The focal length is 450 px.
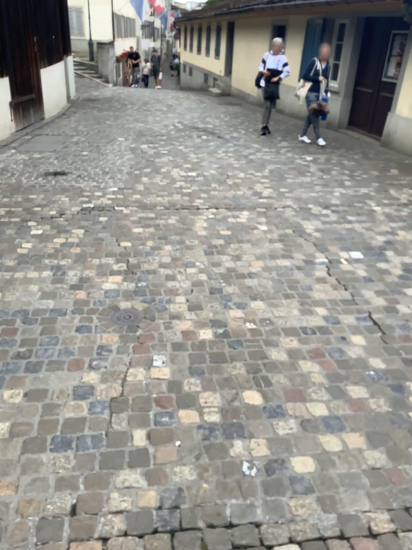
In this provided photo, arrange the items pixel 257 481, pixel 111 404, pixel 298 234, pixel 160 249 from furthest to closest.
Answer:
pixel 298 234, pixel 160 249, pixel 111 404, pixel 257 481

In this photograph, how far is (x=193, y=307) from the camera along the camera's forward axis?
9.22 feet

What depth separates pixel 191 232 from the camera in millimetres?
3928

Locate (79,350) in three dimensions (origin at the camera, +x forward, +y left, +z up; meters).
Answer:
(2.37, 0.66, -0.43)

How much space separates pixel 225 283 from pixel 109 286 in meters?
0.79

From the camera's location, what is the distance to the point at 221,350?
8.02ft

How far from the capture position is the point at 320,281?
3223 mm

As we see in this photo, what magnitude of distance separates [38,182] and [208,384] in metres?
3.67

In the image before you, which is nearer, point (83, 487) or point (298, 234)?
point (83, 487)

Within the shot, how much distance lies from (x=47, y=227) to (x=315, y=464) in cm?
296

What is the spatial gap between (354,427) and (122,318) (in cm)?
139

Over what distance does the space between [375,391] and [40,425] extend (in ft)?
5.17

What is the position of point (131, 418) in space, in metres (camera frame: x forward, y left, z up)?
(1.96, 0.32, -0.65)

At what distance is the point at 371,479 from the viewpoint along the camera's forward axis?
1.75m

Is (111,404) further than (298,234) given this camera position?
No

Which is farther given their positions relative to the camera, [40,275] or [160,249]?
[160,249]

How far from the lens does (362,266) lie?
348cm

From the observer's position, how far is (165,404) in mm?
2053

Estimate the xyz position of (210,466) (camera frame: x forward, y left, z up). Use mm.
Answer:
(1758, -20, -772)

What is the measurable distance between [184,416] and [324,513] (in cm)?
68

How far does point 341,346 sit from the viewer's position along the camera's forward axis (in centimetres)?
255

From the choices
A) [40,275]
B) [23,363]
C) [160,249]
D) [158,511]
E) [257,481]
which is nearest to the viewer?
[158,511]

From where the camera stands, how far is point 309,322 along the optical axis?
2.75m
